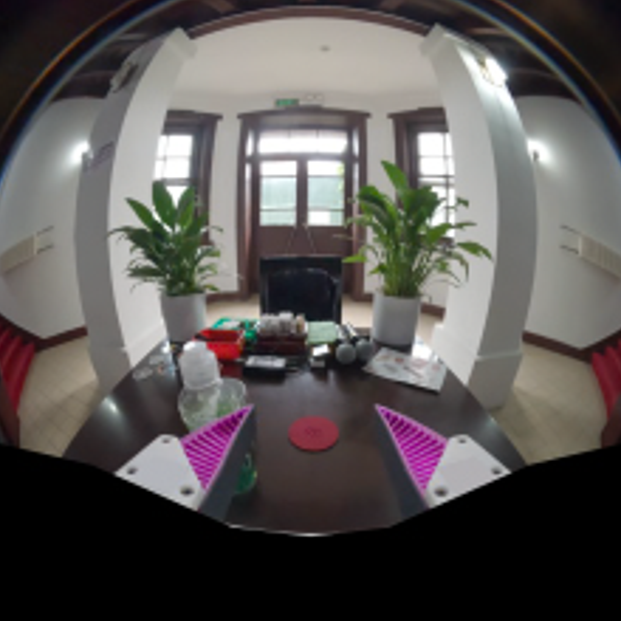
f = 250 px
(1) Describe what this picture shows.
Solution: A gripper with pink ribbed fingers reaches over a dark table holding a clear bottle, a red round coaster and assorted small items, with two potted plants and windows beyond.
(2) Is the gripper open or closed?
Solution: Open
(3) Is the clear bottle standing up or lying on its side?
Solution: Standing upright
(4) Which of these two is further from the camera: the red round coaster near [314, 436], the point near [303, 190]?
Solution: the point near [303, 190]
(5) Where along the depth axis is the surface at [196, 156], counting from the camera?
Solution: 2.89m
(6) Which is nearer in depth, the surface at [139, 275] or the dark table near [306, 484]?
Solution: the dark table near [306, 484]
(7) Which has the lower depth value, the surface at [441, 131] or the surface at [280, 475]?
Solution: the surface at [280, 475]
